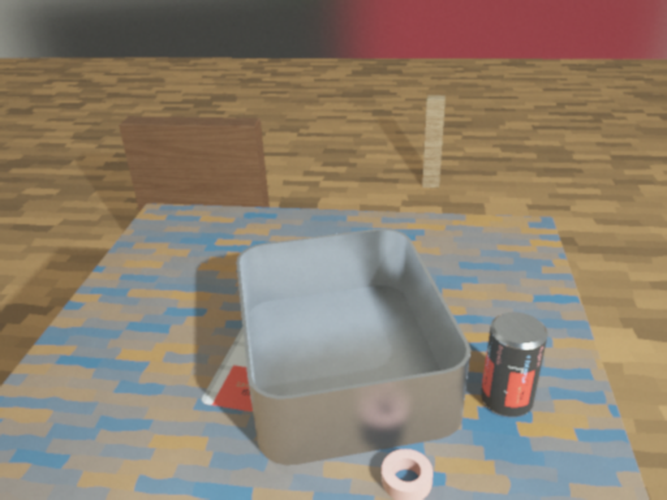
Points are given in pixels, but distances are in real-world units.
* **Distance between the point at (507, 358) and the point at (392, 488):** 7.8 inches
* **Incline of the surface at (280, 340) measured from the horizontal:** 0°
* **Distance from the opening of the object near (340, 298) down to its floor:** 4.2 inches
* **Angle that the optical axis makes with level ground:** 33°
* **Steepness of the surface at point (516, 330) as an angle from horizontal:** 0°
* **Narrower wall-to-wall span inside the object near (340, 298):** 9.9 inches
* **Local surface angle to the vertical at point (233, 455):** 90°
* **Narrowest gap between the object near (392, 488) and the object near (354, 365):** 0.8 inches
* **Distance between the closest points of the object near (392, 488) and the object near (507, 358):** 4.9 inches
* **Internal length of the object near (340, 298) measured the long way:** 12.2 inches
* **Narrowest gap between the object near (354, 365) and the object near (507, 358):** 1.2 inches
